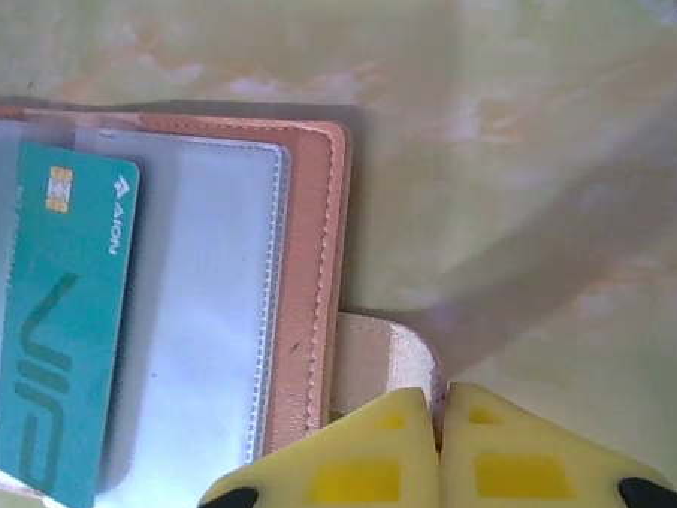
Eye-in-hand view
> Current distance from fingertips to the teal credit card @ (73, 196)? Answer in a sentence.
Measured at the fingertips, my distance to the teal credit card @ (73, 196) is 4 inches.
